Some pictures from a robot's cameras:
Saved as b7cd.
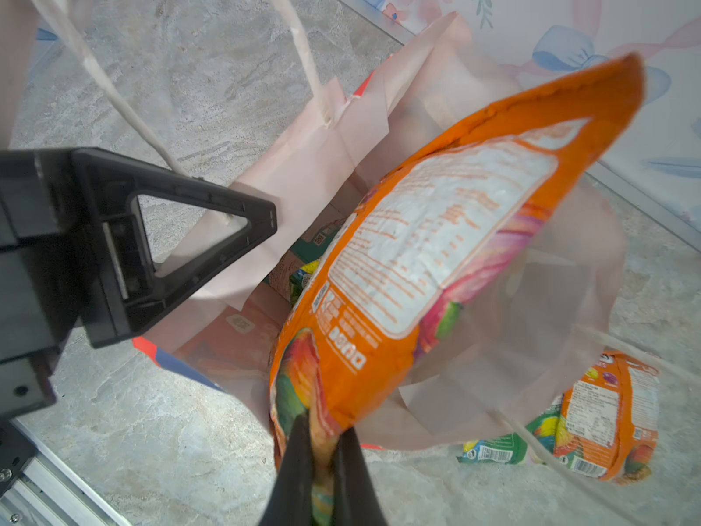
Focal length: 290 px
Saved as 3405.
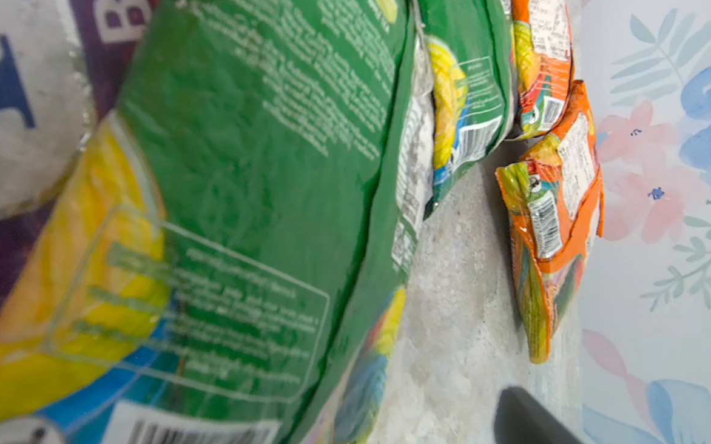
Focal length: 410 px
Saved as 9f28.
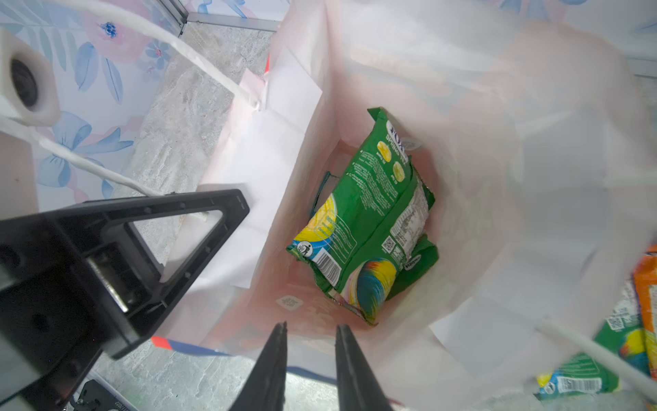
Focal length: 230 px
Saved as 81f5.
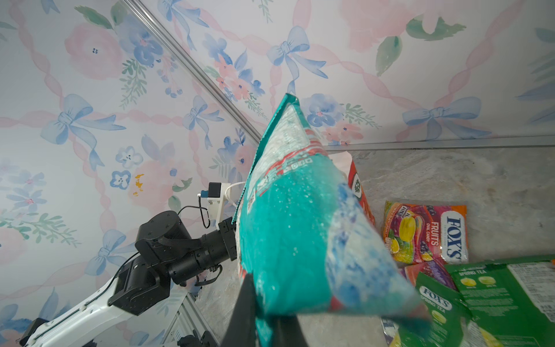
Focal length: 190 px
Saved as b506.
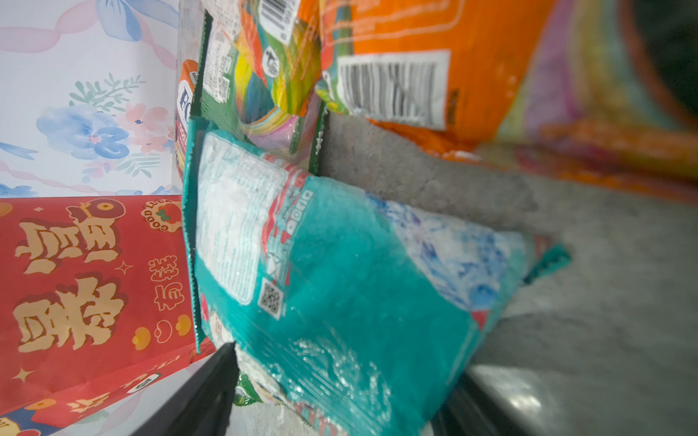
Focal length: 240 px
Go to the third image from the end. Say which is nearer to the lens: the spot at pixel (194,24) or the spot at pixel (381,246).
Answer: The spot at pixel (381,246).
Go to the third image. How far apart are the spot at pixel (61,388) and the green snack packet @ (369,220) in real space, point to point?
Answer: It's about 0.192 m.
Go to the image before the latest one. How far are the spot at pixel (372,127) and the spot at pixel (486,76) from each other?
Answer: My estimate is 0.250 m.
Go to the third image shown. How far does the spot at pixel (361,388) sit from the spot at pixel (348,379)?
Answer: Estimated: 0.005 m.
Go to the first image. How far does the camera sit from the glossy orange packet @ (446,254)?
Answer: 0.072 m, roughly.
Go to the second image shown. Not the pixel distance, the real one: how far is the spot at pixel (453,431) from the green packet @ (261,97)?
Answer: Best guess: 0.205 m.
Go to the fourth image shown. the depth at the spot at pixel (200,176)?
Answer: It's 0.836 m away.
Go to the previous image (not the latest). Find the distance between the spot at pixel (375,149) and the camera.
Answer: Its depth is about 0.621 m.
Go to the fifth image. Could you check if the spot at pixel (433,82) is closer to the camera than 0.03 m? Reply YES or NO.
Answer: NO.
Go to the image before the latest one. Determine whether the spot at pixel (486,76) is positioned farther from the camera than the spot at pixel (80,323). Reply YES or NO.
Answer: YES.
